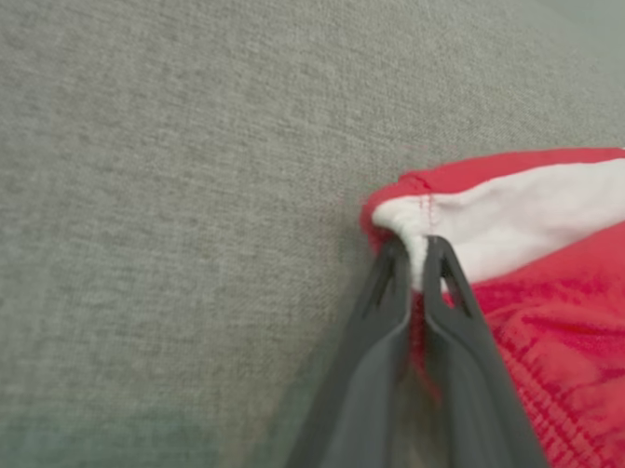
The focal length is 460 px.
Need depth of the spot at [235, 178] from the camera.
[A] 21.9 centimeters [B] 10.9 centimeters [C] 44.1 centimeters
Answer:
B
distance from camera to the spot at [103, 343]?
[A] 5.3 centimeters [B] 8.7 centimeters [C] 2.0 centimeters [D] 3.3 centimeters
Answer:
B
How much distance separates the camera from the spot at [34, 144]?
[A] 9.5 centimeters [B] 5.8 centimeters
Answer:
A
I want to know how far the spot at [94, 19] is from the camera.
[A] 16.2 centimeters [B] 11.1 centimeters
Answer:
B
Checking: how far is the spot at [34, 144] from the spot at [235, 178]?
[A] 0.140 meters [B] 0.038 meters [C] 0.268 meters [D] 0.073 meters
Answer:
B
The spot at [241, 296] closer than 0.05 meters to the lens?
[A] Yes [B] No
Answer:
B
